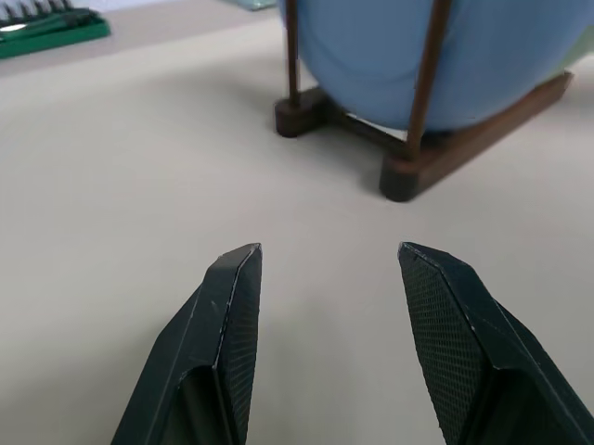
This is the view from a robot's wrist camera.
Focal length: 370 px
distance from pixel (x=408, y=244) to the blue plate seen at (x=469, y=69) is roughly 107 mm
distance from pixel (x=311, y=133) to pixel (x=310, y=69) is roughly 42 mm
distance from pixel (x=195, y=296) to pixel (x=58, y=33) is roughly 495 mm
